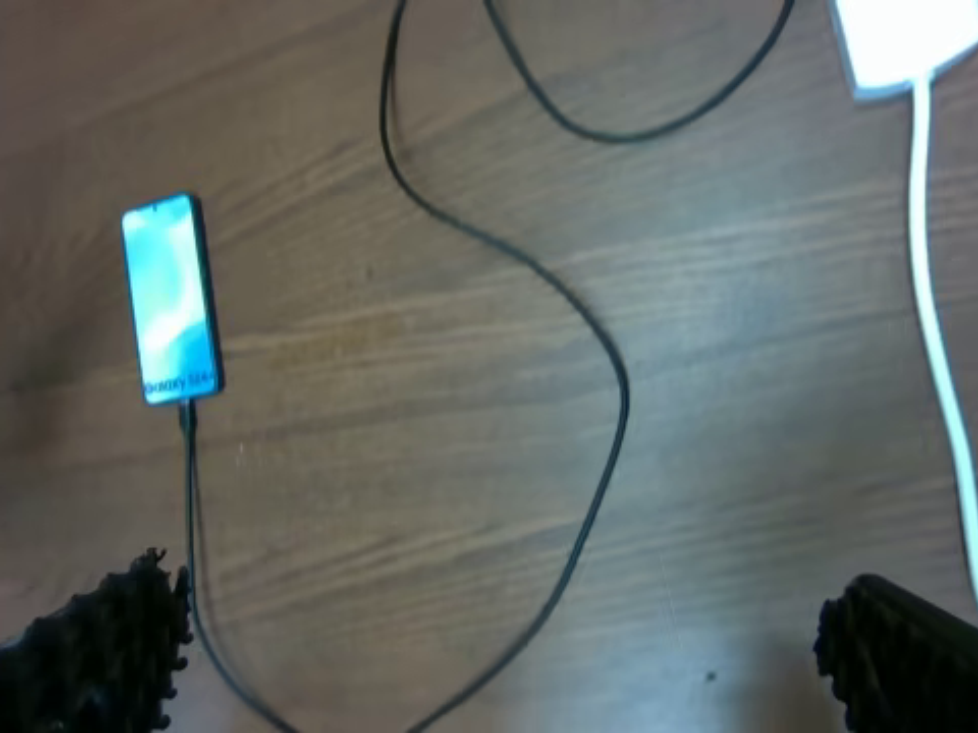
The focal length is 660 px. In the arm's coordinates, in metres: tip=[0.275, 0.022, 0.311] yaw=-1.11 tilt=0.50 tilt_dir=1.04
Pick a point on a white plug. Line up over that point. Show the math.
White plug: pixel (905, 37)
Where the gripper would land: (678, 415)
Error right in the picture ≈ 0.117 m
Error up in the picture ≈ 0.203 m
Picture right, in the arm's axes = (cos(yaw), sin(yaw)) = (cos(-1.11), sin(-1.11)) = (0.445, -0.896)
Picture up, in the arm's axes = (-sin(yaw), cos(yaw)) = (0.896, 0.445)
Move = error right * picture right + error up * picture up = 0.117 * (0.445, -0.896) + 0.203 * (0.896, 0.445) = (0.234, -0.014) m
Goal = tip + move = (0.275, 0.022) + (0.234, -0.014) = (0.509, 0.008) m
Distance to move = sqrt(0.234^2 + (-0.014)^2) = 0.234 m
Lined up to begin with (within 0.02 m)? 0.234 >= 0.02, so no
